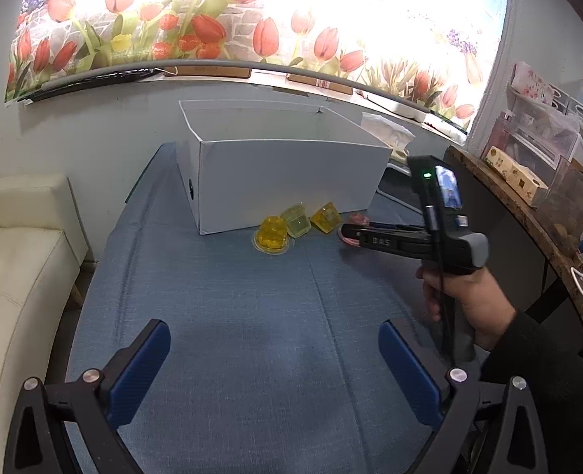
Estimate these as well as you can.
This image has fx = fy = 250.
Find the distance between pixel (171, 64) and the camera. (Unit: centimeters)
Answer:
Somewhere near 41.1 centimeters.
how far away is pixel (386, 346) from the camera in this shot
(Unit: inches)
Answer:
Depth: 3.9 inches.
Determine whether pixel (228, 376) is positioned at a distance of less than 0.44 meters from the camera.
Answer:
Yes.
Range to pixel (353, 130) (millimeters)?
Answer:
415 millimeters or so.
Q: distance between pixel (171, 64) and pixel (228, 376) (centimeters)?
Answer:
roughly 58.2 centimeters
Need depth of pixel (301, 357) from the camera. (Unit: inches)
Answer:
About 8.2 inches.
